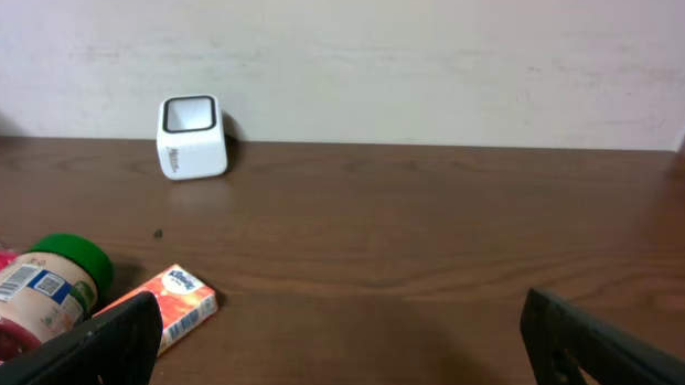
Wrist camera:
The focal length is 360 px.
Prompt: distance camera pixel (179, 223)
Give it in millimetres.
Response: Roughly 406 mm.

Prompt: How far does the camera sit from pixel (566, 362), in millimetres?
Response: Roughly 83 mm.

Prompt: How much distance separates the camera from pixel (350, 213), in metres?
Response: Roughly 0.427 m.

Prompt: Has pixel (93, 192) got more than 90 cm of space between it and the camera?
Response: No.

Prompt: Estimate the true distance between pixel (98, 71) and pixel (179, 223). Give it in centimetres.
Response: Roughly 34.6 cm.

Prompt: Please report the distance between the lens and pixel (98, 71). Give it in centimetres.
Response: Roughly 56.4 cm.

